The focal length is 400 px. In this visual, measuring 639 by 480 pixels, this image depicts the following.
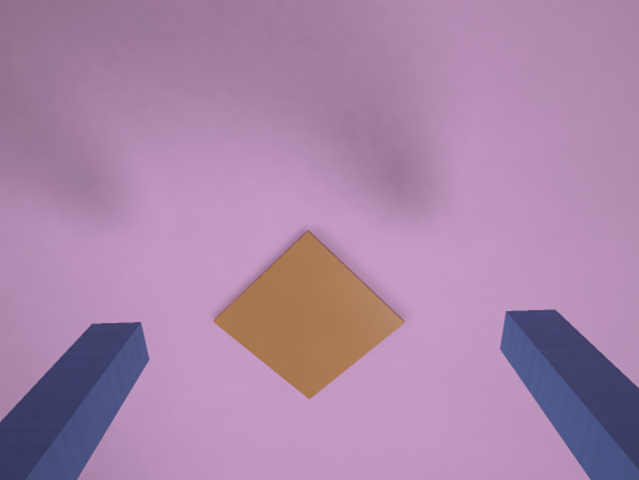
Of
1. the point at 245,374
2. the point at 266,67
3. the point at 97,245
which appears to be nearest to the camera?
the point at 266,67

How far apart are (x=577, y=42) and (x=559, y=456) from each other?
0.192m

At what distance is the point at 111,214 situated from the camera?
0.161 metres

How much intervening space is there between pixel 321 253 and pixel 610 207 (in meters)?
0.116

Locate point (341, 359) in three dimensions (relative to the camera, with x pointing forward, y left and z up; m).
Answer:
(0.181, -0.010, -0.054)

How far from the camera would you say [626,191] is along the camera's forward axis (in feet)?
0.513

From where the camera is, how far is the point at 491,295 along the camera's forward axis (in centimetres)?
17.2

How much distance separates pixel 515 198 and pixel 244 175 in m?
0.107

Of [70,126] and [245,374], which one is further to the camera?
[245,374]

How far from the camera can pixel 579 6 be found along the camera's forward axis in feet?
0.443

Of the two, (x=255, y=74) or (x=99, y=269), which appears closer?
(x=255, y=74)

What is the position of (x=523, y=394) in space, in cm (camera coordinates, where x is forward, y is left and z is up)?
(19.0, -9.7, -7.3)

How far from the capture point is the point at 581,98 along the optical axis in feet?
0.475

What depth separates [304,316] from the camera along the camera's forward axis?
174 mm

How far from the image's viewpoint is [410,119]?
0.148 m

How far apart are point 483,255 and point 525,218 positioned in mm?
22

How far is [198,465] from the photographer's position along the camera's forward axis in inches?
8.14
